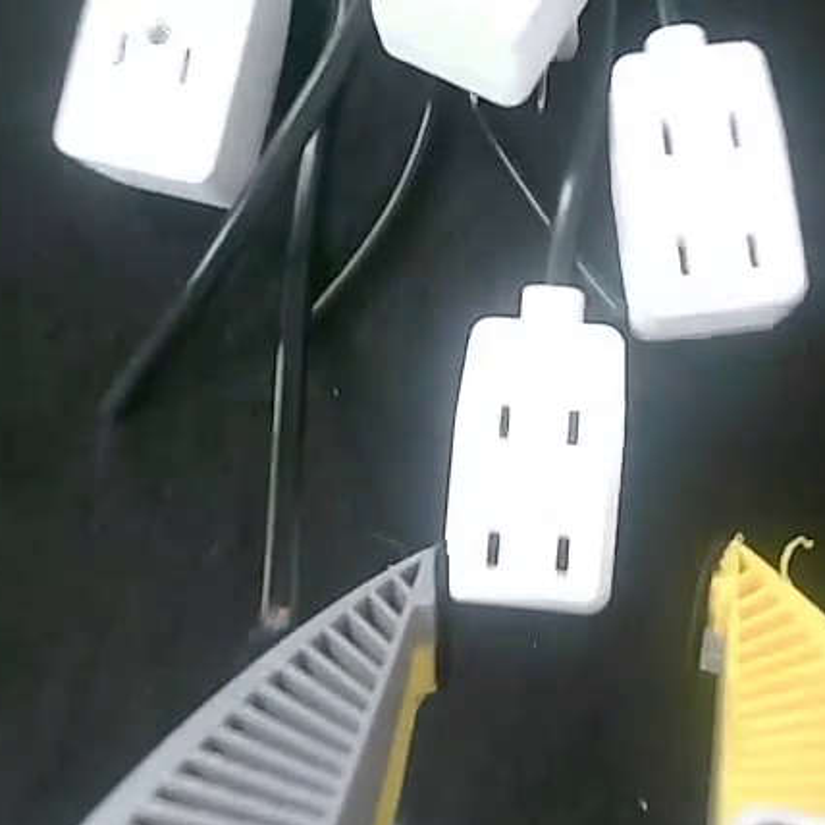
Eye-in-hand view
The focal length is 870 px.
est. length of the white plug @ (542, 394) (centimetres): 5.7
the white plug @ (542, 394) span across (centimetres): 2.9
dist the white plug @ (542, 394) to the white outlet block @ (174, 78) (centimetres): 8.4
